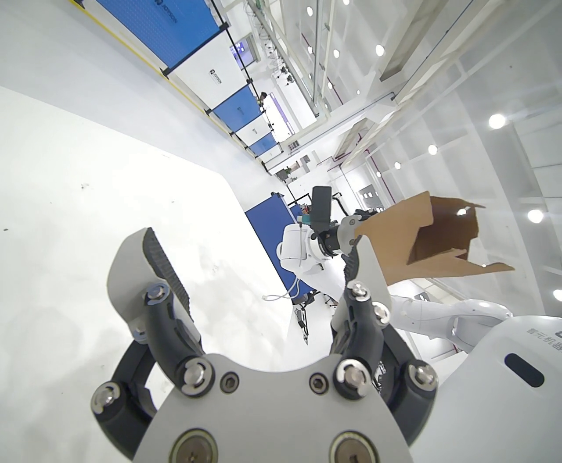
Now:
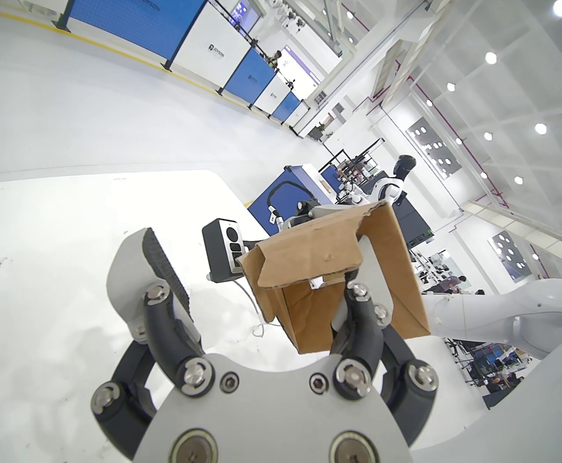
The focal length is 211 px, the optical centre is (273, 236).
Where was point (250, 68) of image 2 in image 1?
[241, 101]
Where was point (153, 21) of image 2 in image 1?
[167, 29]
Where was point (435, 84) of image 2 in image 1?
[385, 161]
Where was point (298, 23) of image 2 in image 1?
[288, 79]
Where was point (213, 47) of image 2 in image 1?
[214, 72]
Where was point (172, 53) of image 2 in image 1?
[174, 63]
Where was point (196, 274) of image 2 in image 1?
[219, 255]
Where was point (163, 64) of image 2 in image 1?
[162, 69]
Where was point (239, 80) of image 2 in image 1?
[228, 108]
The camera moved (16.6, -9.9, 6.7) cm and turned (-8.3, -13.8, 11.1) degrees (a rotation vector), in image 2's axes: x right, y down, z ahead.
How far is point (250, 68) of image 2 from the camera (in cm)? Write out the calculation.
Same point in image 1: (241, 101)
Lens distortion: too large to triangulate
Estimated depth: about 385.3 cm
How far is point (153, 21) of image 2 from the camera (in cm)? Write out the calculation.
Same point in image 1: (167, 29)
Lens distortion: too large to triangulate
Estimated depth: about 225.2 cm
